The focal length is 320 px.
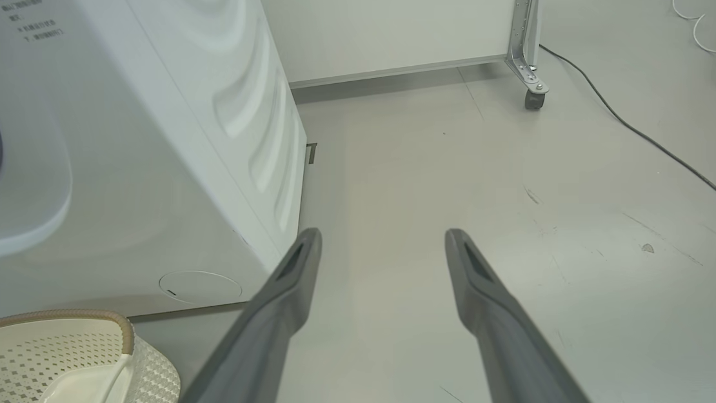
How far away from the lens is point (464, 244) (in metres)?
0.096

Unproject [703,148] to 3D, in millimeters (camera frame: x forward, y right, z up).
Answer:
(571, 684, 106)

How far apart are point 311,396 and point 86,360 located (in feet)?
1.058

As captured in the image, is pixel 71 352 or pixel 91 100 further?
pixel 71 352

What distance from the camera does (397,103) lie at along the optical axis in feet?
2.717

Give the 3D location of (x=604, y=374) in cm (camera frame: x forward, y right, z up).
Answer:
(35.7, 30.0, -21.1)

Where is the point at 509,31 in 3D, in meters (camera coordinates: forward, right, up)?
(0.746, 0.365, 0.410)

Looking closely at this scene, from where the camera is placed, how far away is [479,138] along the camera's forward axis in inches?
27.15

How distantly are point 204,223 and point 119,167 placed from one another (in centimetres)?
9.1

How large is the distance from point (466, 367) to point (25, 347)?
1.892 ft

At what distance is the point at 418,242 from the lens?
53.0 centimetres

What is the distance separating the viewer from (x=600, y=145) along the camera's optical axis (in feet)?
2.036

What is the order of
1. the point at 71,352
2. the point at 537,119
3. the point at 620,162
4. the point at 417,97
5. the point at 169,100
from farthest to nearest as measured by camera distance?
the point at 417,97
the point at 537,119
the point at 620,162
the point at 71,352
the point at 169,100

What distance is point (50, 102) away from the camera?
0.743 ft

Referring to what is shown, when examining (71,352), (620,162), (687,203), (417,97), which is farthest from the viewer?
(417,97)

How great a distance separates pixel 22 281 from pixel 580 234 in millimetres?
790

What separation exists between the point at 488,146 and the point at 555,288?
1.098 ft

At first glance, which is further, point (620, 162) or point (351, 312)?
point (620, 162)

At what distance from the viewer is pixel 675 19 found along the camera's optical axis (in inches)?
36.69

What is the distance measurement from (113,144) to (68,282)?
264 millimetres

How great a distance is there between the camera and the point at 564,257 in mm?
471

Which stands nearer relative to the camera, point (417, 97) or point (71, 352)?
point (71, 352)

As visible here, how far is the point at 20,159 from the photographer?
279mm
